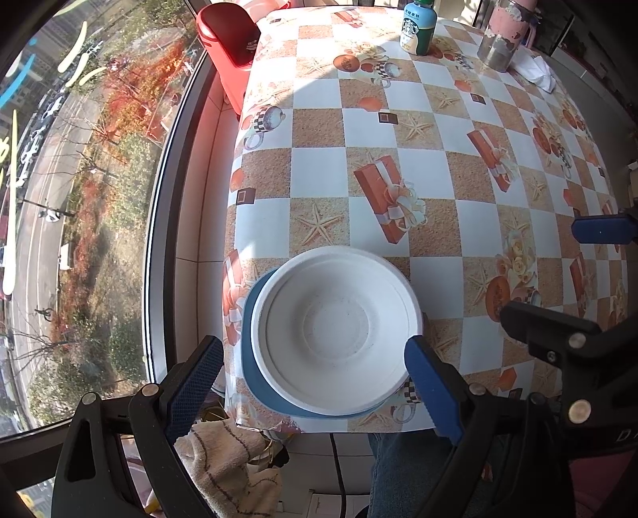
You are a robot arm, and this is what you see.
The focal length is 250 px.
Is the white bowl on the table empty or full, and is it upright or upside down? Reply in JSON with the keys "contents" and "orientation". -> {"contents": "empty", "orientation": "upright"}
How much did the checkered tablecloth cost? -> The photo doesn't show what the tablecloth cost, so I can't tell.
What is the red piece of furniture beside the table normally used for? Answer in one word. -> Sitting
The point at (461, 304) or the towel @ (227, 466), farther from camera? -> towel @ (227, 466)
what is distance of the white bowl @ (337, 328) to the camera
Give it in meters. Round it. -> 0.23
